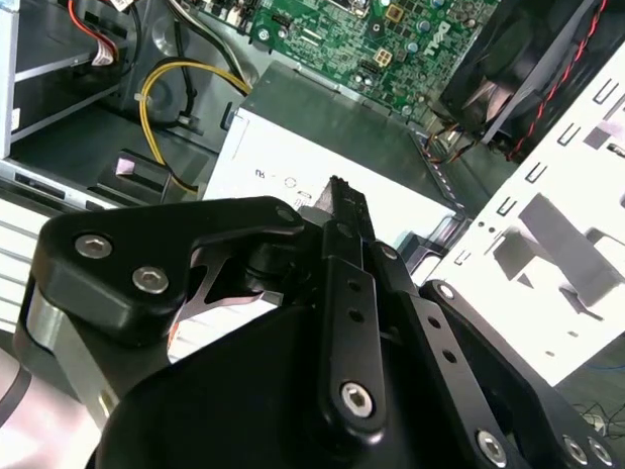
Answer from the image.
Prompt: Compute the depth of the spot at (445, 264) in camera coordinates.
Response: That's 9.2 inches.

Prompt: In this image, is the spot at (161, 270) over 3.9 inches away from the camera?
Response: no

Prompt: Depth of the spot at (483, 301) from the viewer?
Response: 18.5 inches.

